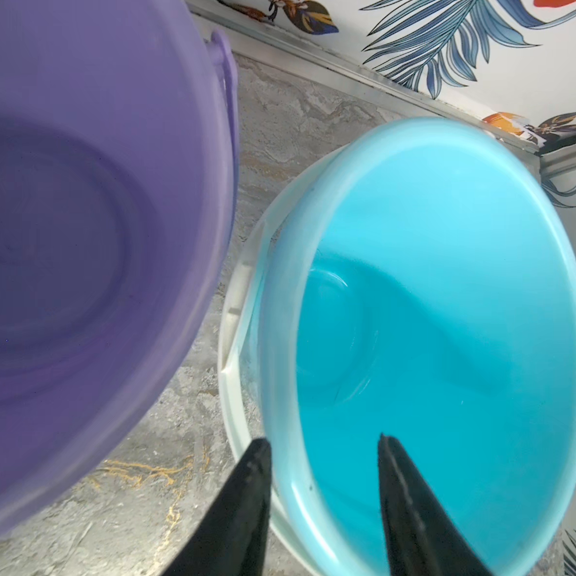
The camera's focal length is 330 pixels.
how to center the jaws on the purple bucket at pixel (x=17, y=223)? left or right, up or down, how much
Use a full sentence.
The end effector points straight at the purple bucket at pixel (x=17, y=223) after shifting 8.2 inches to the left and 0.7 inches up.

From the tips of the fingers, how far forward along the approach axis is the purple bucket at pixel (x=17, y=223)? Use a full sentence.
The fingertips would draw level with the purple bucket at pixel (x=17, y=223) after a forward move of 5.9 inches.

